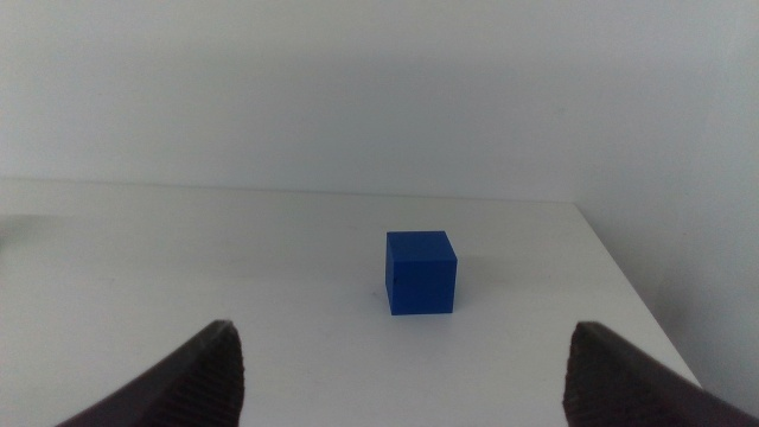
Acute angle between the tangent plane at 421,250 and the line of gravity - 89°
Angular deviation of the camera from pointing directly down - 66°
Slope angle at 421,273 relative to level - 86°
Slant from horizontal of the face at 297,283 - 0°
